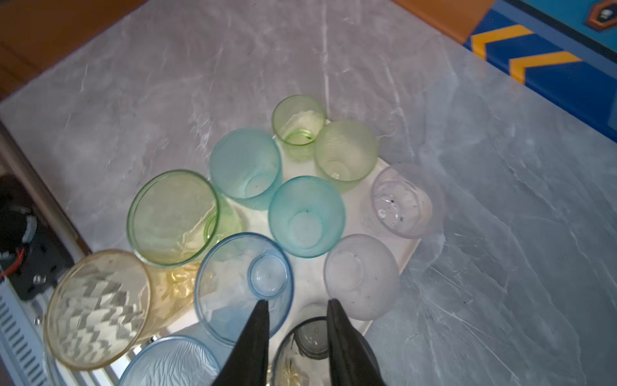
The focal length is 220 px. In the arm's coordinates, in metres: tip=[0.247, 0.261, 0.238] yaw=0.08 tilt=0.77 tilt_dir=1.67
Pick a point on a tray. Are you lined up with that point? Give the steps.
Tray: pixel (307, 268)
Spot straight below the gripper: (300, 274)
Error right in the picture ≈ 0.010 m
Error up in the picture ≈ 0.007 m
Picture right, in the arm's axes = (cos(yaw), sin(yaw)) = (cos(0.08), sin(0.08)) = (0.997, 0.080)
Picture up, in the arm's axes = (-sin(yaw), cos(yaw)) = (-0.080, 0.997)
Move = error right * picture right + error up * picture up = 0.010 * (0.997, 0.080) + 0.007 * (-0.080, 0.997) = (0.009, 0.008) m
Target = tip + move = (0.247, 0.261) + (0.009, 0.008) = (0.256, 0.269) m
Length of the move = sqrt(0.009^2 + 0.008^2) = 0.012 m
Lined up (within 0.02 m)? 0.012 < 0.02, so yes
